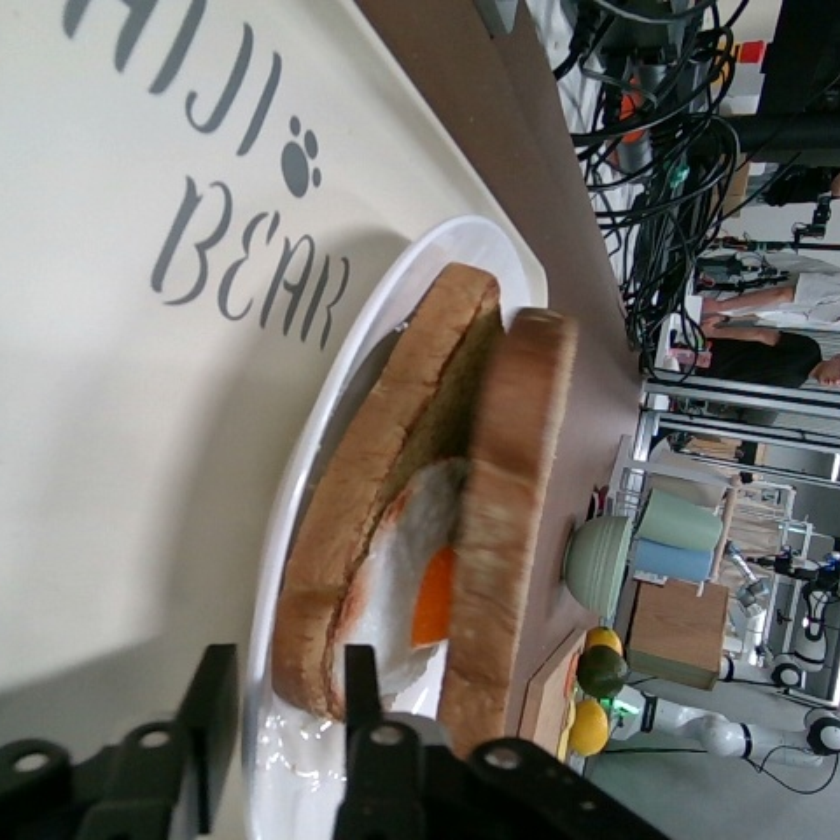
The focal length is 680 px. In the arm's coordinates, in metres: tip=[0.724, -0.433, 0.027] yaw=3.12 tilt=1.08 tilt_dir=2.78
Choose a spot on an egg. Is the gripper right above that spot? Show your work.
Egg: pixel (406, 560)
Where the gripper would land: (261, 672)
Error right in the picture ≈ 0.051 m
Error up in the picture ≈ 0.009 m
Picture right, in the arm's axes = (cos(yaw), sin(yaw)) = (cos(3.12), sin(3.12)) = (-1.000, 0.022)
Picture up, in the arm's axes = (-sin(yaw), cos(yaw)) = (-0.022, -1.000)
Move = error right * picture right + error up * picture up = 0.051 * (-1.000, 0.022) + 0.009 * (-0.022, -1.000) = (-0.051, -0.008) m
Goal = tip + move = (0.724, -0.433) + (-0.051, -0.008) = (0.673, -0.441) m
Length of the move = sqrt((-0.051)^2 + (-0.008)^2) = 0.052 m
Lined up (within 0.02 m)? 0.052 >= 0.02, so no
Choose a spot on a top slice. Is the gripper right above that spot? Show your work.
Top slice: pixel (511, 492)
Where the gripper would land: (261, 672)
Error right in the picture ≈ 0.045 m
Error up in the picture ≈ 0.041 m
Picture right, in the arm's axes = (cos(yaw), sin(yaw)) = (cos(3.12), sin(3.12)) = (-1.000, 0.022)
Picture up, in the arm's axes = (-sin(yaw), cos(yaw)) = (-0.022, -1.000)
Move = error right * picture right + error up * picture up = 0.045 * (-1.000, 0.022) + 0.041 * (-0.022, -1.000) = (-0.046, -0.040) m
Goal = tip + move = (0.724, -0.433) + (-0.046, -0.040) = (0.678, -0.473) m
Length of the move = sqrt((-0.046)^2 + (-0.040)^2) = 0.061 m
Lined up (within 0.02 m)? 0.061 >= 0.02, so no
